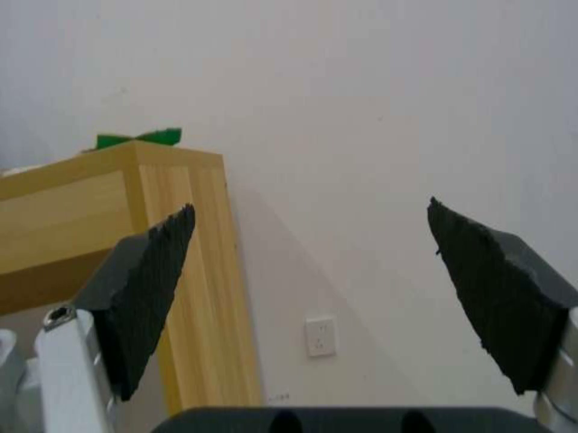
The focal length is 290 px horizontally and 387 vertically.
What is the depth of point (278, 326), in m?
0.876
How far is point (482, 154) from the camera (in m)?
0.775
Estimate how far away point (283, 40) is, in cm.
79.2
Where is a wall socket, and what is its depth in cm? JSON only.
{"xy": [320, 328], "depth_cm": 86.1}
